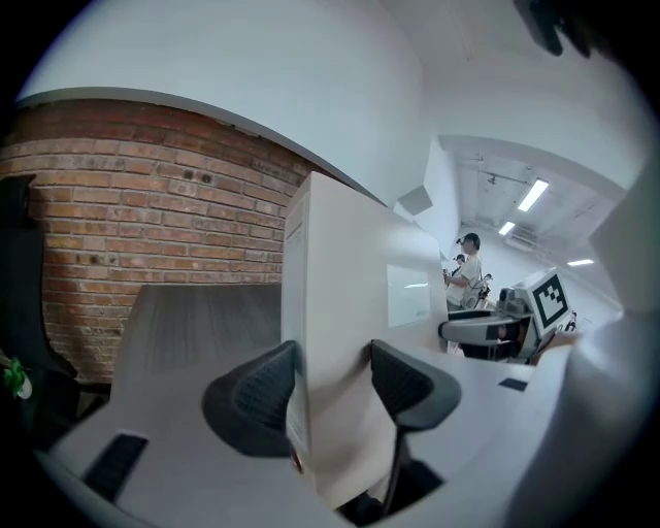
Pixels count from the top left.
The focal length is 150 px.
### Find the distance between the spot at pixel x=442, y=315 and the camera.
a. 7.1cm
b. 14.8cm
b. 14.8cm

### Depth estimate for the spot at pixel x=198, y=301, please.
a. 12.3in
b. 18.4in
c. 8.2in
b. 18.4in

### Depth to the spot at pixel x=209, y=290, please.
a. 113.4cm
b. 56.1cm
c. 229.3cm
b. 56.1cm

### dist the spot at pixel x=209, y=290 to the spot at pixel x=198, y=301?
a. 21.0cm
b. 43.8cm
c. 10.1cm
c. 10.1cm

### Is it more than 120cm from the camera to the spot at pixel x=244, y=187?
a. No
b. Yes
a. No

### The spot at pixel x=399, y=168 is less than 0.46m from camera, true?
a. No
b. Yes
a. No

